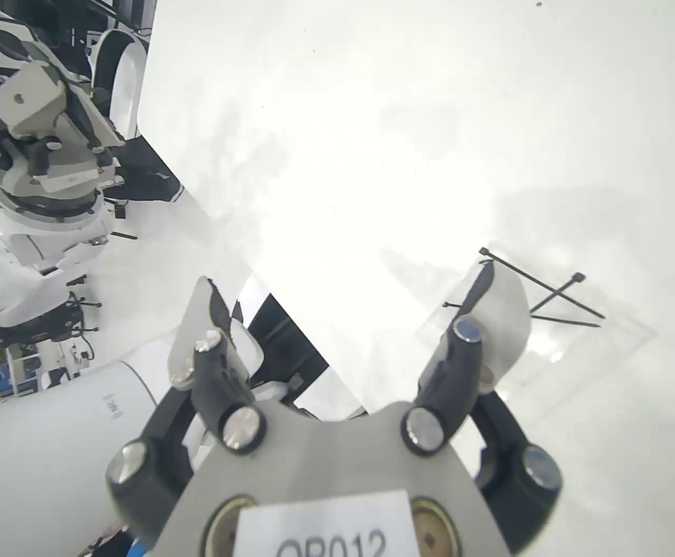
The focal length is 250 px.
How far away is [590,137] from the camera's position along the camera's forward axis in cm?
15.9

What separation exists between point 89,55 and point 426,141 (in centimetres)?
301.3

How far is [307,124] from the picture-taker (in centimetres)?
27.4

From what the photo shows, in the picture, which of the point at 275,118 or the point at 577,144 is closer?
the point at 577,144

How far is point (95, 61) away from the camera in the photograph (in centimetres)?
128.3

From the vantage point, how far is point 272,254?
32.4 centimetres

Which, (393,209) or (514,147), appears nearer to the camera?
(514,147)

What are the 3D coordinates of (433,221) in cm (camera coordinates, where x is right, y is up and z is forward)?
(8.4, 4.0, 21.6)

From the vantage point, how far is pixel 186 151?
0.406 m

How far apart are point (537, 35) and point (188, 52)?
0.467 metres

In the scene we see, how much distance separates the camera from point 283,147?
296 millimetres

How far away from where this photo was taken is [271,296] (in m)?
0.797

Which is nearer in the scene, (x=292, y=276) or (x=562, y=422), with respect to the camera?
(x=562, y=422)

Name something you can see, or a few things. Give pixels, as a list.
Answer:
- clear plastic sheet (581, 349)

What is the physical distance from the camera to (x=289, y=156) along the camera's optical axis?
293mm

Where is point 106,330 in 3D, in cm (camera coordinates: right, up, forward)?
(-326.4, -89.9, 323.8)

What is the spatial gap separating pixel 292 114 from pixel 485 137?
0.212 m

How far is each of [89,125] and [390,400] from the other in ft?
1.165
